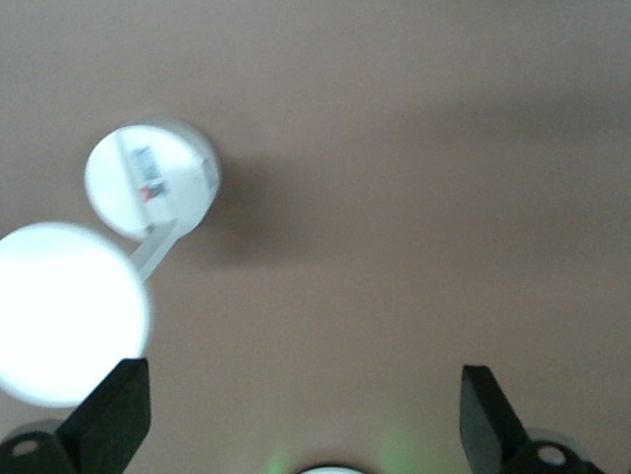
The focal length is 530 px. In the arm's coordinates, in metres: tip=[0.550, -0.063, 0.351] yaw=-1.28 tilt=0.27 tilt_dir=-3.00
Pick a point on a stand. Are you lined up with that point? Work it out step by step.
Stand: at (152, 178)
Spot straight below the gripper: (342, 129)
Error right in the image ≈ -0.179 m
Error up in the image ≈ -0.040 m
Image right, in the arm's axes = (cos(yaw), sin(yaw)) = (cos(-1.28), sin(-1.28)) = (0.287, -0.958)
Image up, in the arm's axes = (-sin(yaw), cos(yaw)) = (0.958, 0.287)
Move = error right * image right + error up * image up = -0.179 * (0.287, -0.958) + (-0.040) * (0.958, 0.287) = (-0.090, 0.160) m
Target = tip + move = (0.550, -0.063) + (-0.090, 0.160) = (0.460, 0.097) m
Distance to move = sqrt((-0.090)^2 + 0.160^2) = 0.184 m
Lined up (within 0.02 m)? 0.184 >= 0.02, so no
